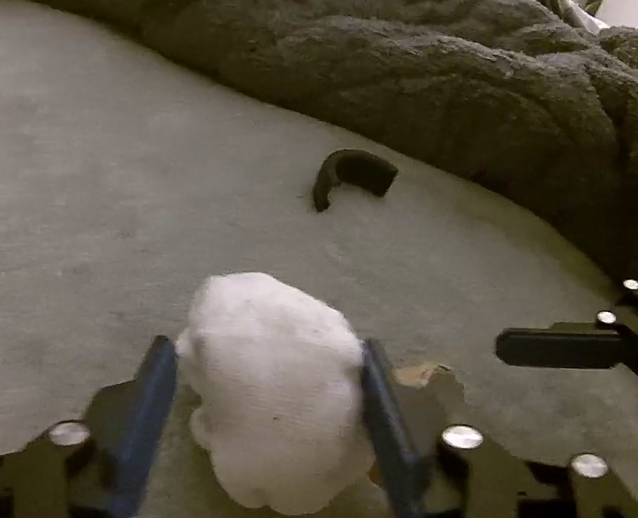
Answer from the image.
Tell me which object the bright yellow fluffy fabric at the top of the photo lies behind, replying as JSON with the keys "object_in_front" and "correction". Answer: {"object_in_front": "the curved dark object", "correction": "The fluffy fabric is dark grey-brown, not bright yellow."}
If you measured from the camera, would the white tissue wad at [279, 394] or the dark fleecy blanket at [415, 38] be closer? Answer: The white tissue wad is closer.
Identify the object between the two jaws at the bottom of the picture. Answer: It is a soft, rounded white bundle that looks like wadded cloth or tissue.
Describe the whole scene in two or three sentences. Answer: A gripper with two blue-faced jaws is holding a soft, rounded white bundle above a plain grey surface. A curved dark object lies farther back, and a dark, fluffy textile is heaped across the top right. Part of another black mechanical piece reaches in from the right edge.
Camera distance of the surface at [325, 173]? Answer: Approximately 22.1 cm.
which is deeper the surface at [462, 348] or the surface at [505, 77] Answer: The surface at [505, 77] lies farther out.
